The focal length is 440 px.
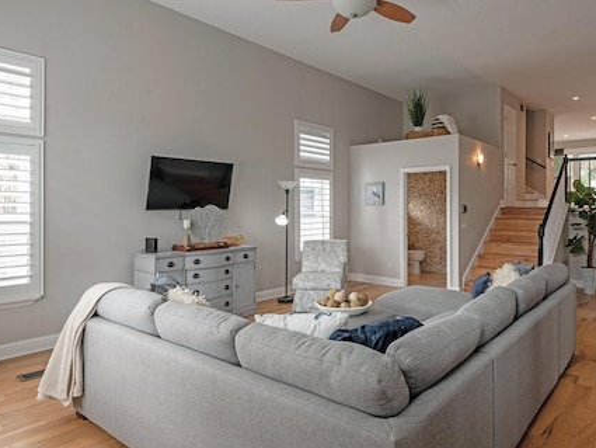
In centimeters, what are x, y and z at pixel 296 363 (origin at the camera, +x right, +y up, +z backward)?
(0, -52, -168)

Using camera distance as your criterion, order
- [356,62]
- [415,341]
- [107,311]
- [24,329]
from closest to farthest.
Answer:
[415,341] < [107,311] < [24,329] < [356,62]

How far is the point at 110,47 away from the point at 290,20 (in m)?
2.00

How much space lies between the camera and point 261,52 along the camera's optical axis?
6.20 metres

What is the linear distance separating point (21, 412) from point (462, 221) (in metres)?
5.83

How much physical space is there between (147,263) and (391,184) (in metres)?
4.19

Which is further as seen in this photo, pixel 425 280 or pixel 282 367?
pixel 425 280

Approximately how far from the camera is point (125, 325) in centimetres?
262

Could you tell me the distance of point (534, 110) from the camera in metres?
9.37

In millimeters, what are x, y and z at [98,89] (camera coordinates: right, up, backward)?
(-1970, 1360, -4646)

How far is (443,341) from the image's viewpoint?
176cm

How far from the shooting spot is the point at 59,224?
4441 millimetres

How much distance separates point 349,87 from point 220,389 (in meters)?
6.66

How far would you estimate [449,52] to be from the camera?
602 centimetres

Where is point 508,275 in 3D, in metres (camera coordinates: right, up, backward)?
(1.62, -0.40, -3.20)

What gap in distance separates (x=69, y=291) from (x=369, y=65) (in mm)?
5050

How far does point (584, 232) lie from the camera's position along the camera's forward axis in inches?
270

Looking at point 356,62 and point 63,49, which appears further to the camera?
point 356,62

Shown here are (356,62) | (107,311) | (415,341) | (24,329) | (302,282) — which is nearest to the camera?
(415,341)

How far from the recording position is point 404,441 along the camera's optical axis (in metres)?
1.35

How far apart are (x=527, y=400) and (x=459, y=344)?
3.20 feet

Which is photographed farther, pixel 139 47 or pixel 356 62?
pixel 356 62

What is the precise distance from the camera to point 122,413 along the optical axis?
2.51 metres
